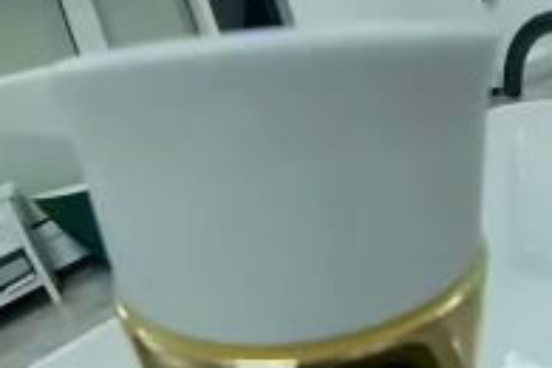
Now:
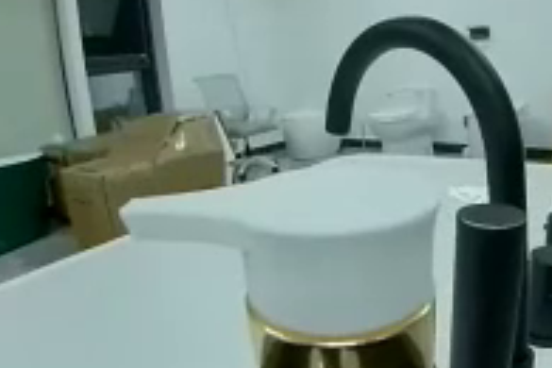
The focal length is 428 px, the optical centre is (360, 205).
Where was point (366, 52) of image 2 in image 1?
[531, 34]
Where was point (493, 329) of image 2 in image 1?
out of view
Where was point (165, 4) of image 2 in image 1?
out of view
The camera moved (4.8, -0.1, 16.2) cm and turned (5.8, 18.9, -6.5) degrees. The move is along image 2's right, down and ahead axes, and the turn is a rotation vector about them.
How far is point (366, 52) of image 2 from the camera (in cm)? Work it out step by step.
In image 1: (531, 34)
Lens distortion: too large to triangulate
Depth by eye ≈ 34.2 cm
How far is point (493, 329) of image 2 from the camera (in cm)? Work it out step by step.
In image 1: out of view, so can't triangulate
Depth by eye ≈ 16.7 cm
